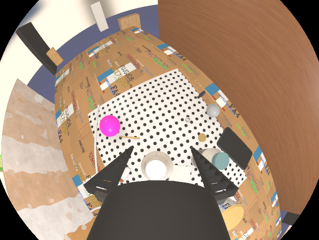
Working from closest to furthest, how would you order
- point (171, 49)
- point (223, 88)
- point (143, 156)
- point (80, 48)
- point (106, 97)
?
point (143, 156), point (106, 97), point (171, 49), point (223, 88), point (80, 48)

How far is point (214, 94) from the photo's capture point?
311 millimetres

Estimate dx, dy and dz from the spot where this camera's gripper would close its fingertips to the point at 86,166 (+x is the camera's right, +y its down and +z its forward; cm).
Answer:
(-22.7, 9.6, 9.1)

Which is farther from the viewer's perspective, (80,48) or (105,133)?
(80,48)

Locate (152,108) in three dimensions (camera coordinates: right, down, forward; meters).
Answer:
(-0.019, -0.032, 0.297)

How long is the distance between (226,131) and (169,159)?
7.96 inches

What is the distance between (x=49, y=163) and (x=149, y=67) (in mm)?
667

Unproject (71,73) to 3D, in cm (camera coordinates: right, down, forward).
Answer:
(-44.6, -23.5, 37.1)

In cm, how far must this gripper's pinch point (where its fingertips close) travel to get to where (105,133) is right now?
15.5

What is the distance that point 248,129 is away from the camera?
271mm

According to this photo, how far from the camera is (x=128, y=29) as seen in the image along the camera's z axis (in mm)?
473

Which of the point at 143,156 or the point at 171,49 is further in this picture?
the point at 171,49

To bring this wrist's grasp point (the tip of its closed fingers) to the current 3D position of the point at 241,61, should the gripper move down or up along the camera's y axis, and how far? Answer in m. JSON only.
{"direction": "up", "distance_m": 0.301}

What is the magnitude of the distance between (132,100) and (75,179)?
33.1cm

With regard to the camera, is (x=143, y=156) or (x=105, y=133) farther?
(x=143, y=156)

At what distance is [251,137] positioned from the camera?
262 mm

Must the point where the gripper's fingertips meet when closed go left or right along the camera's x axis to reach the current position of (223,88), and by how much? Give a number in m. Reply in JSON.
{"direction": "right", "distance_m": 0.367}

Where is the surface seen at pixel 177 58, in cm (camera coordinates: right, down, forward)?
(6.9, -23.9, 36.2)

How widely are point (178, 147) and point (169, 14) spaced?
2.489ft

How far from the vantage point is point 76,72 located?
0.370 m

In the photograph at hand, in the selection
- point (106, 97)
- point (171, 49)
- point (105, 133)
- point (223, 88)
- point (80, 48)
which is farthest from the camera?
point (80, 48)

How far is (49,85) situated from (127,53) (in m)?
2.370

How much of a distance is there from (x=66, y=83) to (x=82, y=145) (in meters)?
0.352

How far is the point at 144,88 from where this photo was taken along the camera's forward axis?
1.045ft

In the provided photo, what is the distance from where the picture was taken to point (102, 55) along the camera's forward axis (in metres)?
0.391

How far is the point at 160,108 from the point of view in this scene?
0.296 metres

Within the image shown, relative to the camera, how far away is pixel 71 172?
0.237 meters
